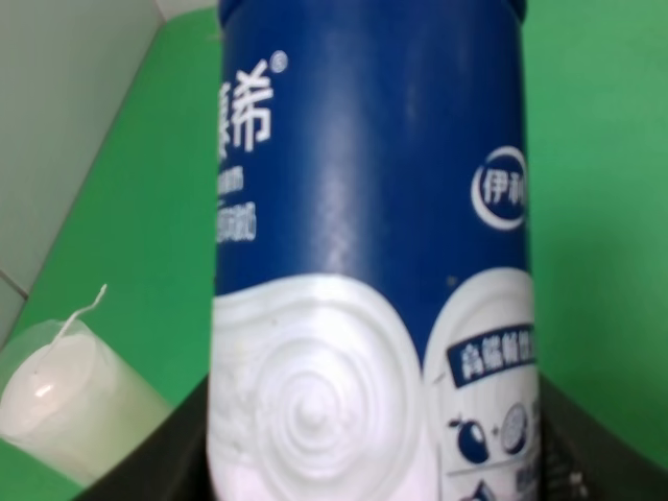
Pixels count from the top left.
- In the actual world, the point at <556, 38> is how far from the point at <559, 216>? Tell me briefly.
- Roughly 12.0 centimeters.
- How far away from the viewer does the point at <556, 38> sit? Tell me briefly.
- Approximately 35.5 centimeters.
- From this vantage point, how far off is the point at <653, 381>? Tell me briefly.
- Roughly 24.4 centimeters from the viewpoint.
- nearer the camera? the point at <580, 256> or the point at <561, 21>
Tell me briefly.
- The point at <580, 256>, by the look of it.
